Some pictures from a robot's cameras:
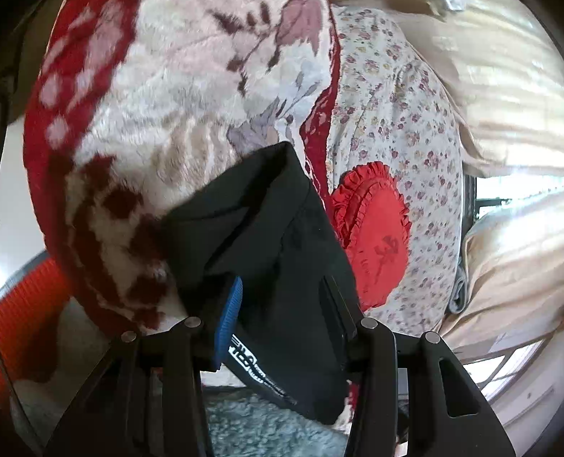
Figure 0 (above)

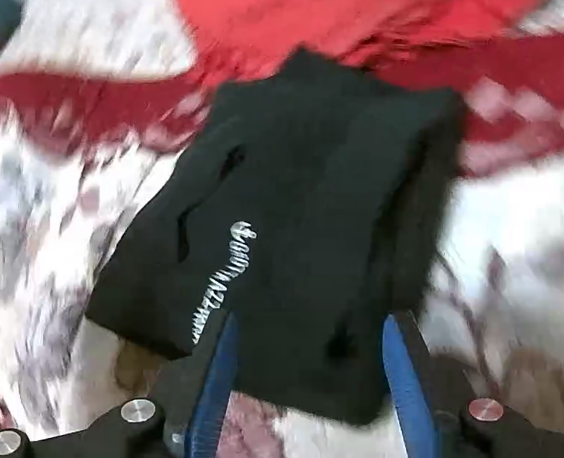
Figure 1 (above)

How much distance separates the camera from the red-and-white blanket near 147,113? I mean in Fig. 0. 0.097 m
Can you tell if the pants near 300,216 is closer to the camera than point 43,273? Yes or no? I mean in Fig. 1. Yes
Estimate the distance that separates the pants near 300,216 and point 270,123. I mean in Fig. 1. 0.052 m
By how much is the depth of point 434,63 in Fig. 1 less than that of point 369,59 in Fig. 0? 0.213 m
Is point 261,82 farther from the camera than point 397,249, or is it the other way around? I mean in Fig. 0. Point 397,249
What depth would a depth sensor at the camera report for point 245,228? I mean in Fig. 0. 0.141 m
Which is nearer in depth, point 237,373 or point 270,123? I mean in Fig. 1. Point 237,373
